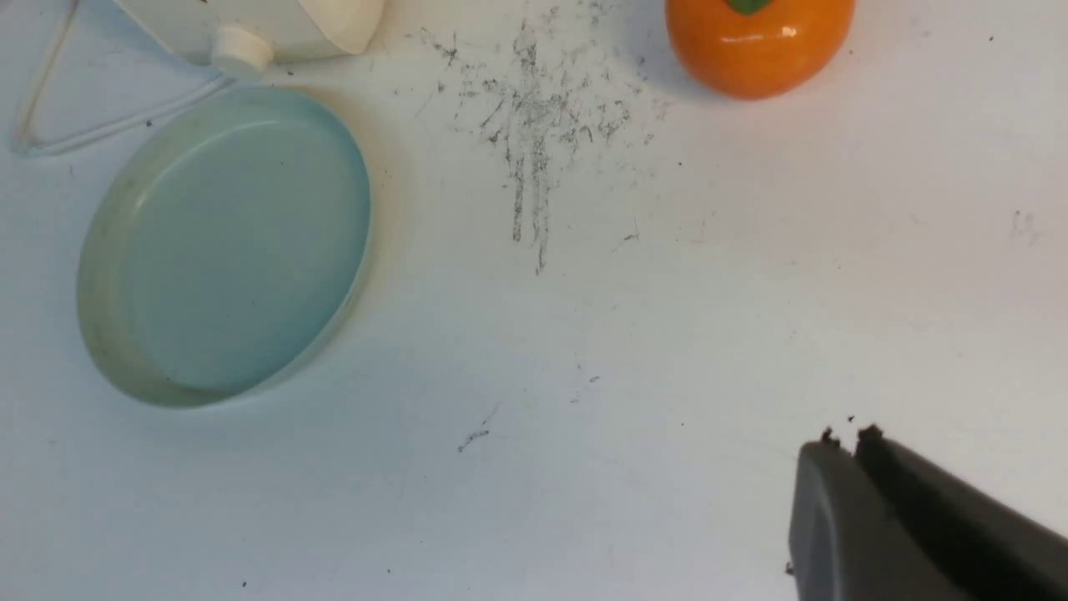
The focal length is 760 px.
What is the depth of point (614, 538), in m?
0.317
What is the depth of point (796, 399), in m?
0.313
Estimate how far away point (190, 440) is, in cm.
40.1
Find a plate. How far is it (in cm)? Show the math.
Pixel: (224, 249)
Opposite edges: (101, 370), (349, 132)
Apparent size = √((349 - 101)² + (370 - 132)²) = 344 px
True size ≈ 18.6 cm
Distance from the camera = focal length × true size / apparent size = 760 × 18.6 / 344 = 41.1 cm
